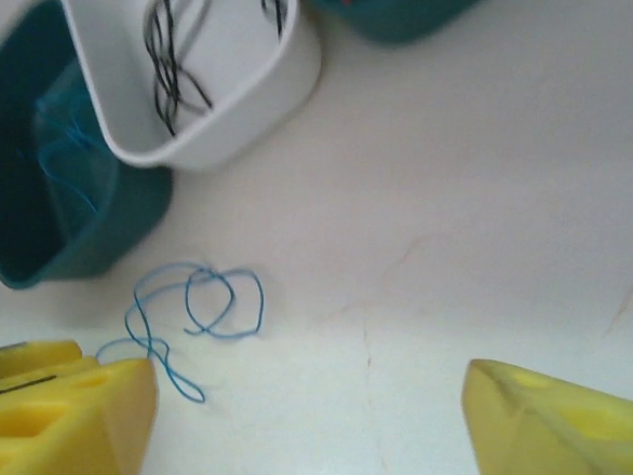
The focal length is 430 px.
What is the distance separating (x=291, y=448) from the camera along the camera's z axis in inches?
10.71

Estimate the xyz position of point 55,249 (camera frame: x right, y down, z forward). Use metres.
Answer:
(-0.241, 0.012, 0.383)

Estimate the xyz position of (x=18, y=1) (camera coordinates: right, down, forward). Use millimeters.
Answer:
(-368, -292, 506)

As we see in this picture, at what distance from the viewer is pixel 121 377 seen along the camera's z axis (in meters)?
0.080

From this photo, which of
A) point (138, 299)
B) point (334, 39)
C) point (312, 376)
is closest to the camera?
point (312, 376)

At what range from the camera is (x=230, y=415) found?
0.296 meters

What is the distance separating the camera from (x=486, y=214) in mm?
237

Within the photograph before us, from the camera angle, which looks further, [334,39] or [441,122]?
[334,39]

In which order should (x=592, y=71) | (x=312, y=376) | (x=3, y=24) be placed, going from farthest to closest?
(x=3, y=24) > (x=312, y=376) > (x=592, y=71)

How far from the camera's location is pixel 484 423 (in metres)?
0.086

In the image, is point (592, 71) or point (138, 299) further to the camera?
point (138, 299)

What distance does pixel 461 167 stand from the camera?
9.66 inches

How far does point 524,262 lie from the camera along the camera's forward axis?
225mm

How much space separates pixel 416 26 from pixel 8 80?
39.8cm

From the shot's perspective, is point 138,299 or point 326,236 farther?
point 138,299

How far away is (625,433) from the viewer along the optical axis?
69mm

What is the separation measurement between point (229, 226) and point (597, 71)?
24.4cm

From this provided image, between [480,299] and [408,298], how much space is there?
0.128ft

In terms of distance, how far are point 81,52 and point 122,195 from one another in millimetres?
121

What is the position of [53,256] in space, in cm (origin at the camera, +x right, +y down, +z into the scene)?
(-23.9, 1.7, 37.7)

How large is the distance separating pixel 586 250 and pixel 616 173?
0.135 ft

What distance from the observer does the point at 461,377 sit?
0.232 meters

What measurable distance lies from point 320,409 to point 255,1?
0.303m
